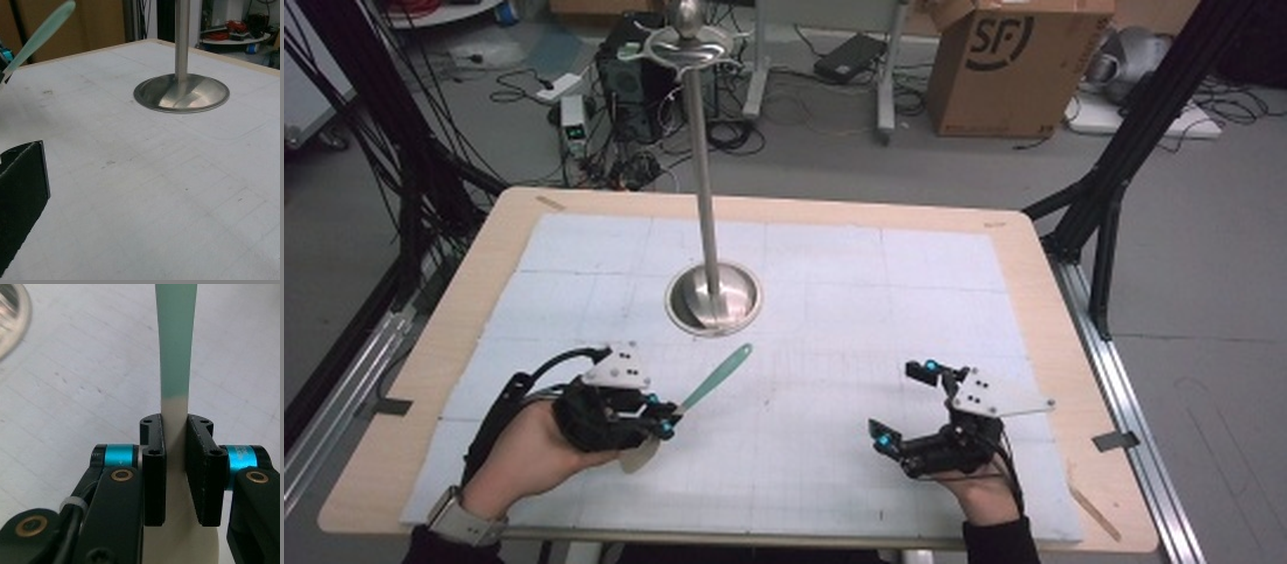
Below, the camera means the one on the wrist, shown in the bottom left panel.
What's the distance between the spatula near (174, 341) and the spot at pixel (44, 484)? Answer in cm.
Measured in 3D, the distance from the spatula near (174, 341) to the spot at pixel (44, 484) is 13.7 cm.

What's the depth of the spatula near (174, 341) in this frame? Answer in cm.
Measured from the camera, the spatula near (174, 341) is 8.4 cm away.

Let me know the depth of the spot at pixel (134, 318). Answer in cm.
From the viewpoint of this photo, the spot at pixel (134, 318) is 23.9 cm away.

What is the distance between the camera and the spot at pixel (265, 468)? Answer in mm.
The z-distance from the camera to the spot at pixel (265, 468) is 74 mm.

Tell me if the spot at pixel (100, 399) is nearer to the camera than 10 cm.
no

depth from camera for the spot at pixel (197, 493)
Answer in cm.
The z-distance from the camera to the spot at pixel (197, 493) is 8.0 cm.

